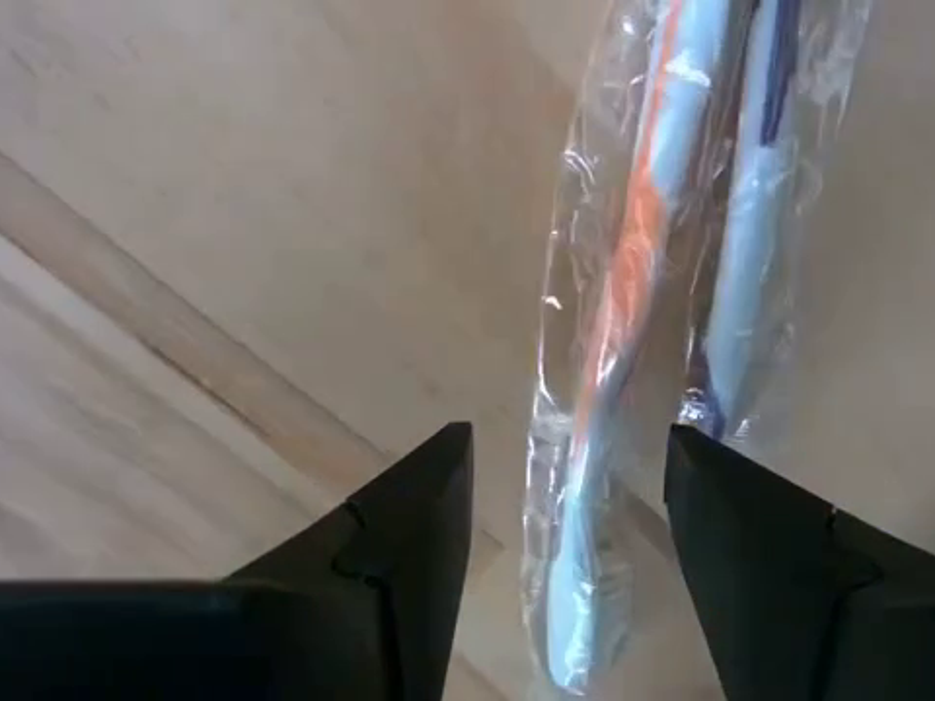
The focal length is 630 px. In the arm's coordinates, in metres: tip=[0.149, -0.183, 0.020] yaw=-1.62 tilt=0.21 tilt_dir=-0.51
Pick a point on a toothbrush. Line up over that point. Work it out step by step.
Toothbrush: at (585, 596)
Where the gripper would land: (559, 440)
Error right in the image ≈ 0.007 m
Error up in the image ≈ -0.036 m
Image right, in the arm's axes = (cos(yaw), sin(yaw)) = (cos(-1.62), sin(-1.62)) = (-0.049, -0.999)
Image up, in the arm's axes = (-sin(yaw), cos(yaw)) = (0.999, -0.049)
Move = error right × image right + error up × image up = 0.007 × (-0.049, -0.999) + (-0.036) × (0.999, -0.049) = (-0.036, -0.005) m
Target = tip + move = (0.149, -0.183) + (-0.036, -0.005) = (0.113, -0.188) m
Length of the move = √((-0.036)² + (-0.005)²) = 0.036 m
Lined up already (within 0.02 m)? 0.036 ≥ 0.02, so no
